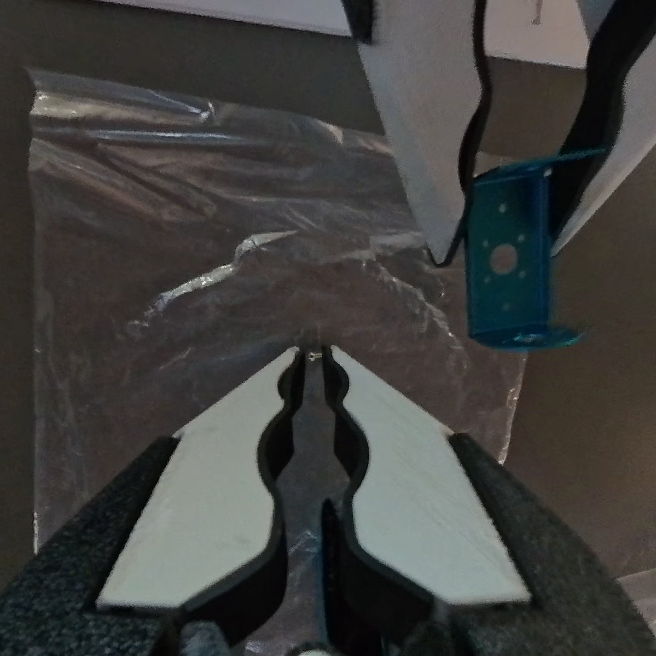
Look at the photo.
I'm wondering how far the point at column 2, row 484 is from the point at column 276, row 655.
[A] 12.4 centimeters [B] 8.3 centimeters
A
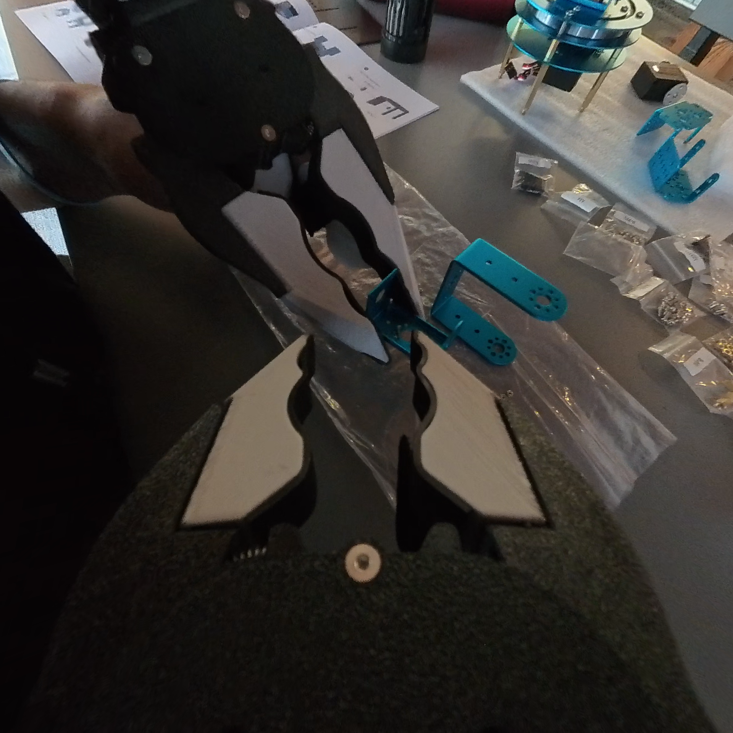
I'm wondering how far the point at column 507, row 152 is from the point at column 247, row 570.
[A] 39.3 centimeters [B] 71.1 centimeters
A
